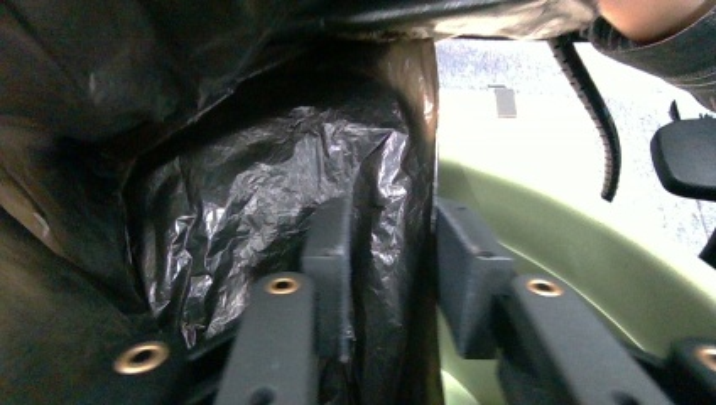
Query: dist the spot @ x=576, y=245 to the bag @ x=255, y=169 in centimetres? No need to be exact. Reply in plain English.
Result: The distance separating the spot @ x=576, y=245 and the bag @ x=255, y=169 is roughly 10 centimeters.
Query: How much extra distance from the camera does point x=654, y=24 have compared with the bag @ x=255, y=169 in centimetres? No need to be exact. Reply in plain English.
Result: Point x=654, y=24 is more remote from the camera than the bag @ x=255, y=169 by 3 centimeters.
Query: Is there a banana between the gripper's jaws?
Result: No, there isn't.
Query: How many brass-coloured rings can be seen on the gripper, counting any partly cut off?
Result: Four rings
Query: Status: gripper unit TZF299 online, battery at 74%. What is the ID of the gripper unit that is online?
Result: The gripper unit's ID is TZF299.
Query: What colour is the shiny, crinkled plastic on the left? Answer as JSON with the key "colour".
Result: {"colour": "black"}
